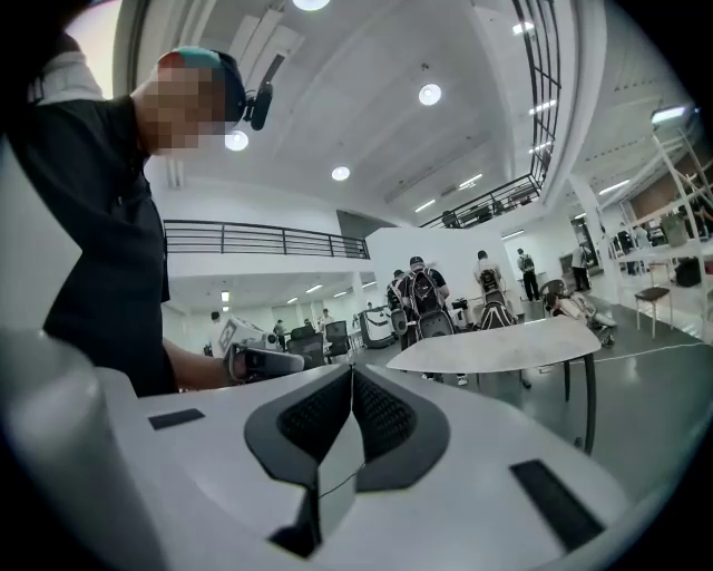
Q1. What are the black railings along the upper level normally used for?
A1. Keeping people from falling

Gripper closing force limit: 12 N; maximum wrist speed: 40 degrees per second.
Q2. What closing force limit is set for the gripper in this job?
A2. 12 N

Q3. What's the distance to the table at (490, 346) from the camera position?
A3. 0.79 metres from the camera.

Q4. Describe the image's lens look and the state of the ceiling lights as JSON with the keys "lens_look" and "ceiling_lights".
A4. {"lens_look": "fisheye, with dark corners", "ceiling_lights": "on"}

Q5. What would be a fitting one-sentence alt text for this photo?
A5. A fisheye view past dark gripper jaws shows people working in a large white hall with a railed upper level.

